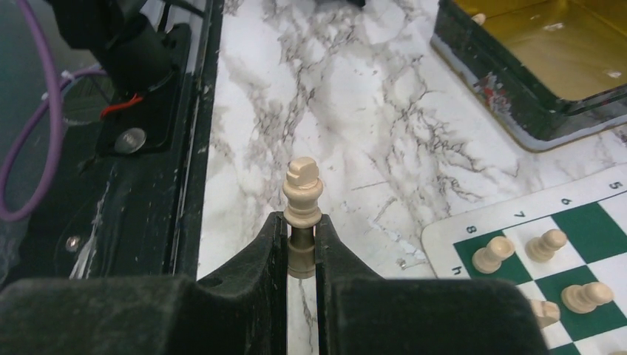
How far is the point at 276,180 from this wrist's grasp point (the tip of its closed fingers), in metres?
0.124

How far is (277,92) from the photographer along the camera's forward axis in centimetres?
32.6

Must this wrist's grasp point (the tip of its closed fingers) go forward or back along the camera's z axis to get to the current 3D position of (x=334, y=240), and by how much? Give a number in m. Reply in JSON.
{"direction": "back", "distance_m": 0.043}

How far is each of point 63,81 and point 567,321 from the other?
508 millimetres

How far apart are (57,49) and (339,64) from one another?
13.74 inches

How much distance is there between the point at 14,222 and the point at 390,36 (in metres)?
0.400

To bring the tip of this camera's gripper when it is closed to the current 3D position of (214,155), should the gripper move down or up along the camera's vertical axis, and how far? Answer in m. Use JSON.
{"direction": "up", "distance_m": 0.040}

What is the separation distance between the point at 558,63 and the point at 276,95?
273 millimetres

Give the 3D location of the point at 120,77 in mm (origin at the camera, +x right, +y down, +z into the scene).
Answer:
(-192, -101, 313)

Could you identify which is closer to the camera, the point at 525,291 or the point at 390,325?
the point at 390,325

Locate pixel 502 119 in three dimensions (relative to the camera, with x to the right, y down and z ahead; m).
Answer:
(0.159, -0.051, 0.270)

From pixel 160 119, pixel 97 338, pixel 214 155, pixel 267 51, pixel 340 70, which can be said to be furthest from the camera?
pixel 267 51

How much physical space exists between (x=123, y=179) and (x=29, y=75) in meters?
0.225

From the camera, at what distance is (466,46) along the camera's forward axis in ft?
0.935

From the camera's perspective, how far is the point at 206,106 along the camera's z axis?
32.7 centimetres

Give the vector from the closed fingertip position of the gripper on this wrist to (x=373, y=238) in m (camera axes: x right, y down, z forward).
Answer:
(0.048, 0.024, 0.084)

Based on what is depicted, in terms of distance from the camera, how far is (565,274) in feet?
0.672

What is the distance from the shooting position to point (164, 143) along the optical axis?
298 mm

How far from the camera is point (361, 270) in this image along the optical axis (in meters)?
0.082

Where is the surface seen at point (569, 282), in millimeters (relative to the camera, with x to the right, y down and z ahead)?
(162, 65, 202)

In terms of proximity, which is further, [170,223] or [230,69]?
[230,69]

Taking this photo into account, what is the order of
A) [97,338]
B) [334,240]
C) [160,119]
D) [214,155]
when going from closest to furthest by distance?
[97,338], [334,240], [214,155], [160,119]

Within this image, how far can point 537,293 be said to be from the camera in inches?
7.89

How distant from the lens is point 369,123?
0.291 meters

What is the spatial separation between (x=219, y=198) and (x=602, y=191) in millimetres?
290

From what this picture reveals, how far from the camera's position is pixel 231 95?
33.1 cm

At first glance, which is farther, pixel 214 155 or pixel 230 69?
pixel 230 69
